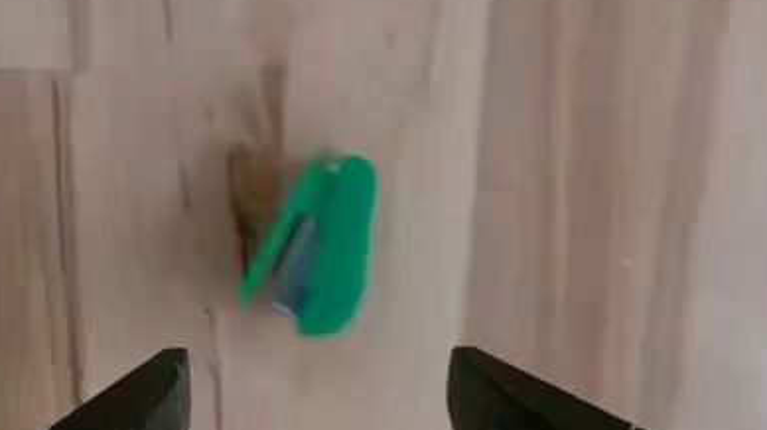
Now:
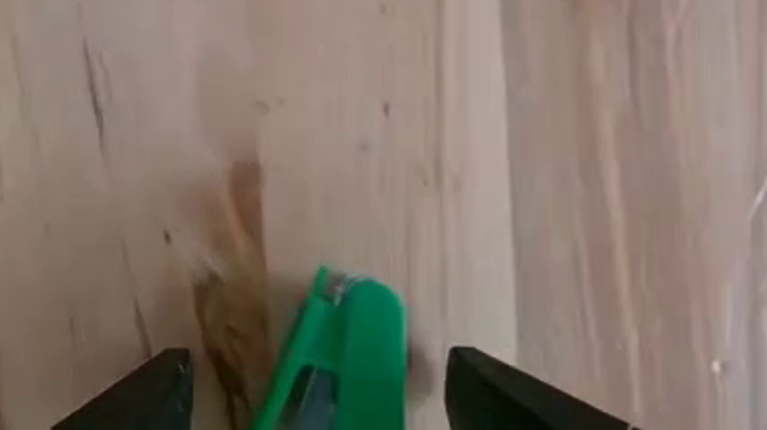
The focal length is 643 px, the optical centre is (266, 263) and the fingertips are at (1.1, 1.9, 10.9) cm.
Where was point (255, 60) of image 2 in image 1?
out of view
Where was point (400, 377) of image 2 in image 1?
[371, 228]
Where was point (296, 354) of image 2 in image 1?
[295, 209]
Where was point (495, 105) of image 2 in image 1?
[477, 34]
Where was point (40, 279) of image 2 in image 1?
[112, 140]
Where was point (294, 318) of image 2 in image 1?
[297, 183]
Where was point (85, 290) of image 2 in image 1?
[144, 153]
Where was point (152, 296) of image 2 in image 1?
[195, 161]
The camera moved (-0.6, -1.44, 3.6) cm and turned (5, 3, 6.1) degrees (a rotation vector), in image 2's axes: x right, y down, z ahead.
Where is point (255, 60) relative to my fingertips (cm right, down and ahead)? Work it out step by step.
Match in image 1: out of view, so can't triangulate
Depth ≈ 11.1 cm
Right of the camera = (x − centre x) × depth / focal length = (255 − 266) × 11.1 / 643 = -0.2 cm
Down from the camera = (y − centre y) × depth / focal length = (60 − 263) × 11.1 / 643 = -3.5 cm
Offset = (right, down, depth) − fingertips = (-0.2, -3.5, 11.1) − (1.1, 1.9, 10.9) = (-1.3, -5.4, 0.2) cm
Between the fingers? no
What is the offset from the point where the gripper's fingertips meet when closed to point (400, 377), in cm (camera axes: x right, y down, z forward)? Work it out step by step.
Match in image 1: (371, 228)
Lens distortion: small
Without the rotation = (371, 228) rotated by (-5, -3, -6.1) degrees = (335, 275)
Shift in y = 275 − 377 = -102 px
Pixels from centre = 275 − 263 = 12 px
Depth = (focal length × move down − pixels from centre × move ahead) / shift = (643 × (-1.44) − 12 × 3.6) / (-102) = (-925.92 − 43.2) / (-102) = -969.12 / (-102) = 9.5 cm
Right of the camera = (x − centre x) × depth / focal length = (400 − 266) × 9.5 / 643 = 2.0 cm
Down from the camera = (y − centre y) × depth / focal length = (377 − 263) × 9.5 / 643 = 1.7 cm
Offset = (right, down, depth) − fingertips = (2.0, 1.7, 9.5) − (1.1, 1.9, 10.9) = (0.9, -0.2, -1.4) cm
Between the fingers? yes
